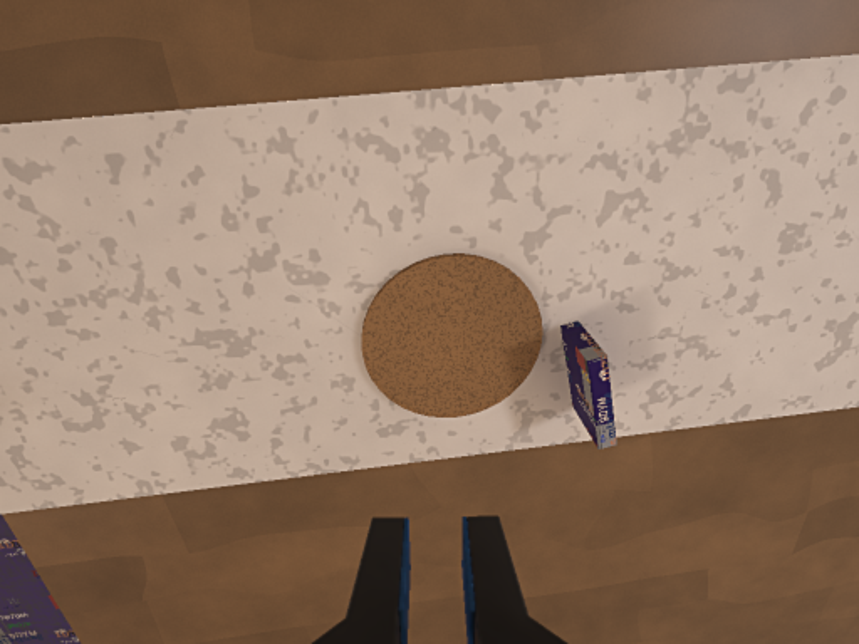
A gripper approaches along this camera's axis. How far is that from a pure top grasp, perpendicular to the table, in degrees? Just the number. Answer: 27
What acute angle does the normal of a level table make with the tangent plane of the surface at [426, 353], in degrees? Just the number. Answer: 90
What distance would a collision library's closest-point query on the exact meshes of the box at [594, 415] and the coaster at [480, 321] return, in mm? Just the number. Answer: 11
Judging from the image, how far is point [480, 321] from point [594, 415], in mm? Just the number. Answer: 74
